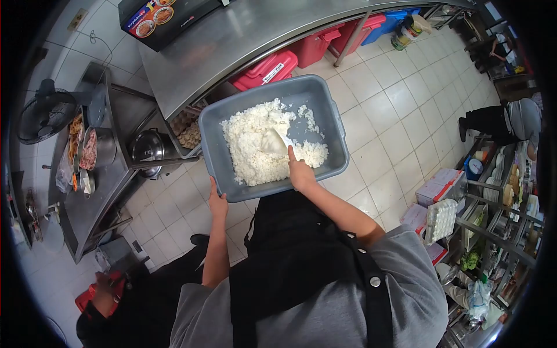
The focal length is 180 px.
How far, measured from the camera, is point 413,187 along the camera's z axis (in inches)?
52.13

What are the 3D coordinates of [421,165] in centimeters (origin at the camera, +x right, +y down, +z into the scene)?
(136.6, -5.8, 129.9)

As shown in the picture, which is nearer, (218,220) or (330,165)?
(218,220)

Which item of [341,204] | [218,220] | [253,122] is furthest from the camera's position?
[253,122]

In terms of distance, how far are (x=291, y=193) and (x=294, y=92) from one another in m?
0.40

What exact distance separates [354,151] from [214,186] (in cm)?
112.9

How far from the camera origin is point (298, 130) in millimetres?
728

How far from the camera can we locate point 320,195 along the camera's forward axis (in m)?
0.44

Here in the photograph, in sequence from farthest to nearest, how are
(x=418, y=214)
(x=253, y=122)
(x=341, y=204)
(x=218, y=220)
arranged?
(x=418, y=214) → (x=253, y=122) → (x=218, y=220) → (x=341, y=204)

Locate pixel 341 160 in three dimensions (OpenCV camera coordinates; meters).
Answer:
(0.226, -0.040, 0.614)

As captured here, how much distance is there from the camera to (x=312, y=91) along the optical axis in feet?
2.10

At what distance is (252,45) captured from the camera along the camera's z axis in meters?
0.47

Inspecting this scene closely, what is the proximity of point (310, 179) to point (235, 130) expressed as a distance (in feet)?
1.26

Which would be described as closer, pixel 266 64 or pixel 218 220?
pixel 218 220

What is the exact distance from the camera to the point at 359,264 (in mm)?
202

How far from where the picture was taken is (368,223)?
351 millimetres

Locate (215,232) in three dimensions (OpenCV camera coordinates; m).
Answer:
(-0.183, 0.177, 0.472)

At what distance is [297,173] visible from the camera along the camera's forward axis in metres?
0.49

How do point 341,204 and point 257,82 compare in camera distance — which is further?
point 257,82

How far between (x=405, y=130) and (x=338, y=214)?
1.40 m

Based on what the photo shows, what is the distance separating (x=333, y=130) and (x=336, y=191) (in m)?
0.86

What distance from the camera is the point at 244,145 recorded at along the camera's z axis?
0.67 meters

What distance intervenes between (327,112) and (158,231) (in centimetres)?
192.6
